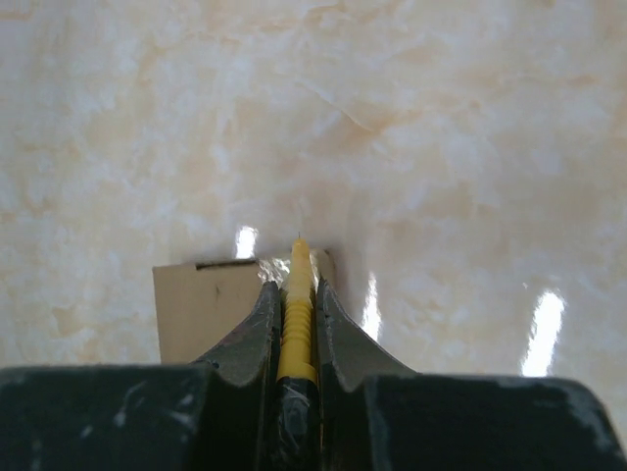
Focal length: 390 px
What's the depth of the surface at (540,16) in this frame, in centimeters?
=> 23.7
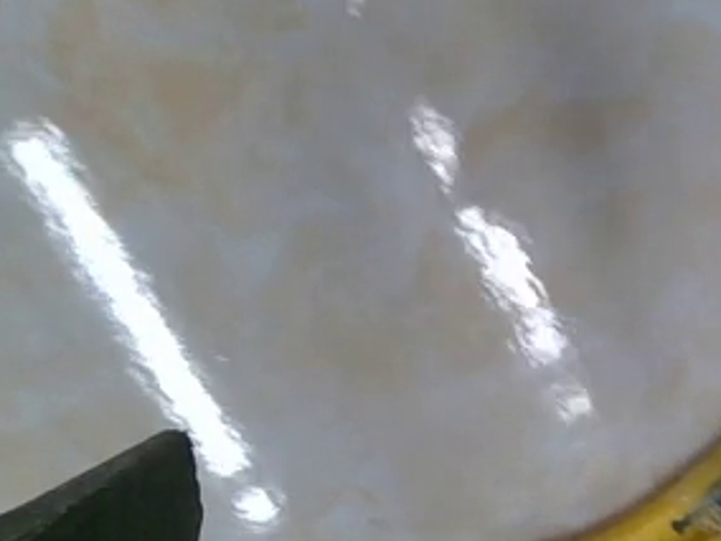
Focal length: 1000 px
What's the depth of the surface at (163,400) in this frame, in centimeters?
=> 25.1
